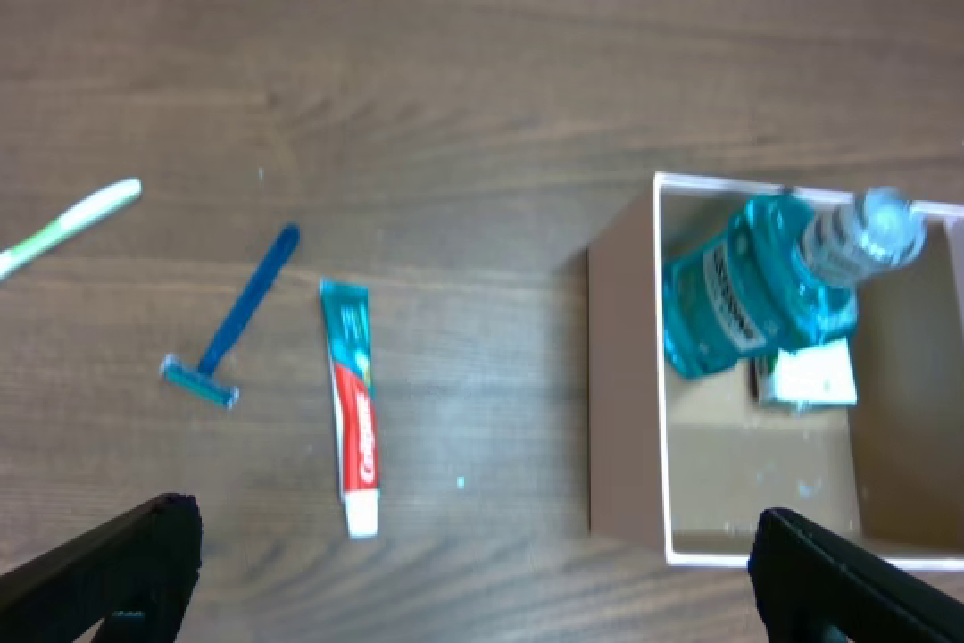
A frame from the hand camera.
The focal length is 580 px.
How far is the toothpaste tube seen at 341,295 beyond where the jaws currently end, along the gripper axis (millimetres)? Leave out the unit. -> 247
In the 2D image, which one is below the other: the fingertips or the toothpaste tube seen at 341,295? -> the fingertips
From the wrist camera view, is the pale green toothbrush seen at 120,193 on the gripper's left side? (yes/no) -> yes
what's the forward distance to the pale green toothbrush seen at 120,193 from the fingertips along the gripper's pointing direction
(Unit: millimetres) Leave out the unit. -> 279
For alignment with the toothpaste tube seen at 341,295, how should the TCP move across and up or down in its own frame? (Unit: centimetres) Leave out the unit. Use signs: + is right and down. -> -7.8, 6.5
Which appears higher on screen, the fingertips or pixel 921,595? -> the fingertips
